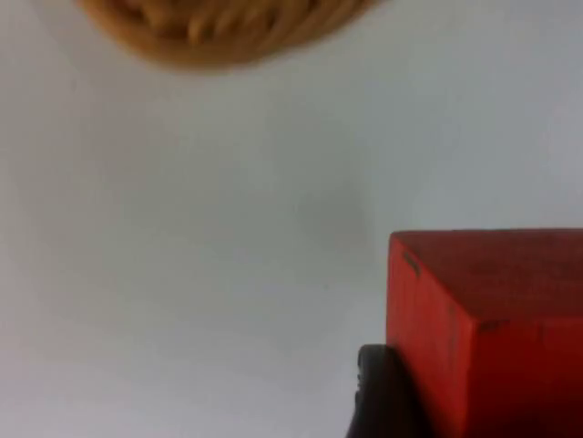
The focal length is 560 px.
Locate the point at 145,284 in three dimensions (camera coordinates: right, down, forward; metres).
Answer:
(-0.055, 0.020, 0.204)

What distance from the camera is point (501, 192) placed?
0.718 ft

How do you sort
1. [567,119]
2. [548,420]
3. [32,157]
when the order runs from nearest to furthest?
[548,420]
[32,157]
[567,119]

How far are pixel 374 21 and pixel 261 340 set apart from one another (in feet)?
0.411

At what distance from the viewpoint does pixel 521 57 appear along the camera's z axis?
0.215m

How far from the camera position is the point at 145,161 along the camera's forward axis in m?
0.201

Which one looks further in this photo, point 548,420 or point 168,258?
point 168,258

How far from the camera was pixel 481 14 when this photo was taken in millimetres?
211

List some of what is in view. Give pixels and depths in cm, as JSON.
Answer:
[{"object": "red cube", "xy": [492, 319], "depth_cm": 7.1}]

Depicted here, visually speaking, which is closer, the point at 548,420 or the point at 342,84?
the point at 548,420

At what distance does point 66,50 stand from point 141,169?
0.047 meters

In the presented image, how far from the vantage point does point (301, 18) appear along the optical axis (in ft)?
0.450

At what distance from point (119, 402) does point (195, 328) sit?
0.125 ft

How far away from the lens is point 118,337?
0.669 ft

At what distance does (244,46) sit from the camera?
13.6 centimetres

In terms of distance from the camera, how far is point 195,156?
0.203 meters

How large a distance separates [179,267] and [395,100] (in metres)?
0.102

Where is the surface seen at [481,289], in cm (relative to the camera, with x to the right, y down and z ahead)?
(2.7, 0.9, 8.2)
